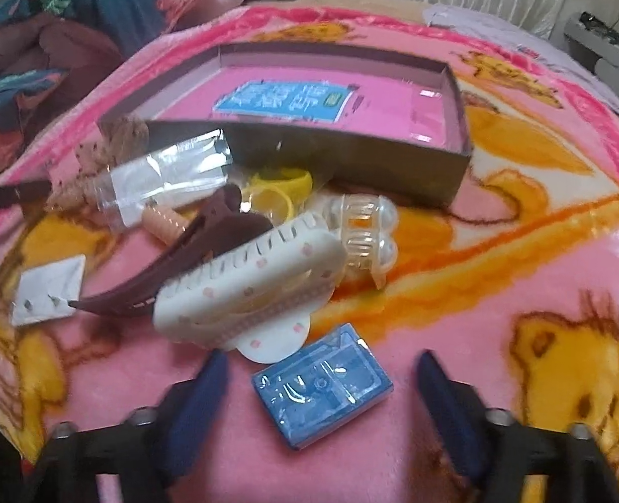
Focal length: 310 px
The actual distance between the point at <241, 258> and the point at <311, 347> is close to 0.04 m.
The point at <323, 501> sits 0.09 m from the camera.
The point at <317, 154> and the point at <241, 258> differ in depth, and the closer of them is the point at <241, 258>.
